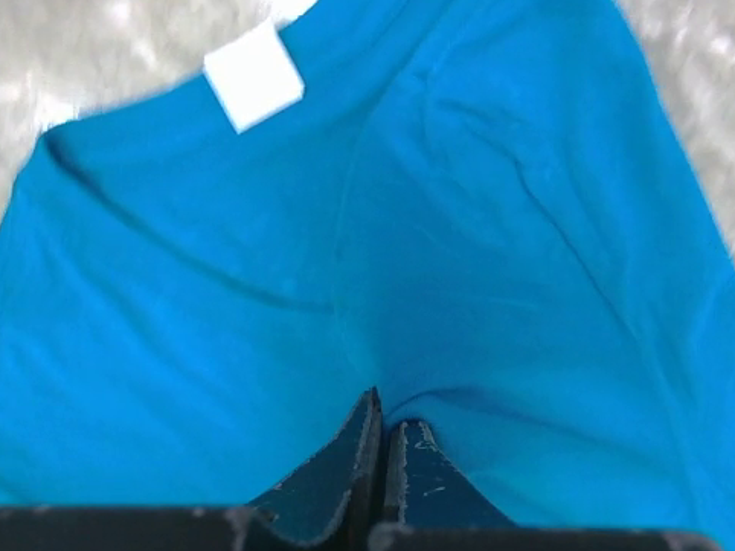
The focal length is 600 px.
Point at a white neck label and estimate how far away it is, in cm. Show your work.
Position in the image: (253, 75)
Edges: (217, 97), (289, 56)
Apparent size = sqrt((289 - 217)**2 + (97 - 56)**2) = 83 px
Physical size ~ 2.9 cm
Depth = focal length * physical size / apparent size = 600 * 2.9 / 83 = 21.0 cm
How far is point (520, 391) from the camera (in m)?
0.257
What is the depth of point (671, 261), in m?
0.247
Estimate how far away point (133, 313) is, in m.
0.228
